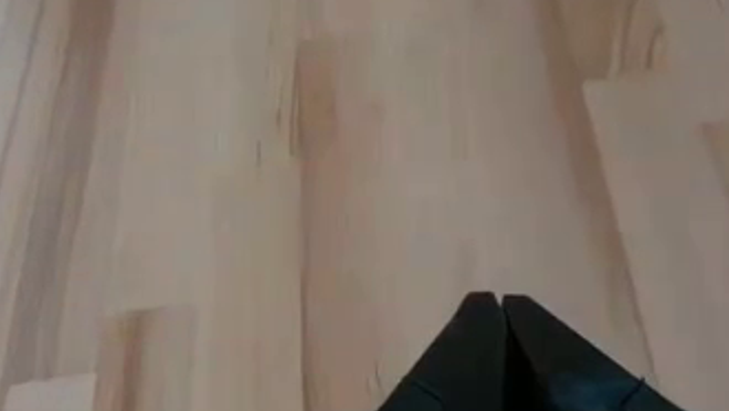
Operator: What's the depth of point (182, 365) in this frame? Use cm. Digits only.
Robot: 31.3
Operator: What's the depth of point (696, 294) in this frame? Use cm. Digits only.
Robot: 27.0
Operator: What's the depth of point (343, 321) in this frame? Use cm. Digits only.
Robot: 30.4
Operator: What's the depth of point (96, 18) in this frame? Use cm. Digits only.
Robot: 43.8
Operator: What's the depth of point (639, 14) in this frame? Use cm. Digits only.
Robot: 34.4
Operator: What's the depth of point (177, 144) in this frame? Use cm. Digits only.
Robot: 37.4
